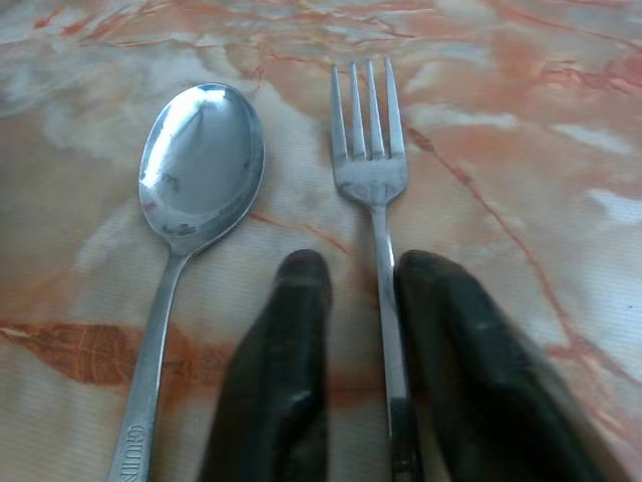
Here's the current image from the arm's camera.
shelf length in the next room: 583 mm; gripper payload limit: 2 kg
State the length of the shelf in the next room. 583 mm
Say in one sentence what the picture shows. A shiny metal spoon and a metal fork lie side by side on a marble-patterned surface, with dark gripper fingers reaching in from the bottom.
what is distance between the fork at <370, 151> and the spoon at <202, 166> Approximately 2.2 inches.
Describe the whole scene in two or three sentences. A silver spoon lies on the left and a silver fork on the right, both with their handles toward the bottom of the view. The surface beneath them has a marble-like pattern in orange, cream and grey with reddish veins. Two blurry black gripper fingers come in from the bottom, near the fork's handle.
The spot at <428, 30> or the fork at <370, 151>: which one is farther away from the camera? The spot at <428, 30> is deeper.
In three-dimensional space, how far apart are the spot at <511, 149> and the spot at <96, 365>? About 5.3 inches, straight-line.
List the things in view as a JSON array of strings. ["metal spoon", "metal fork", "black gripper fingers", "marble-patterned surface"]
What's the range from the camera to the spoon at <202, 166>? The spoon at <202, 166> sits about 5.2 inches away.
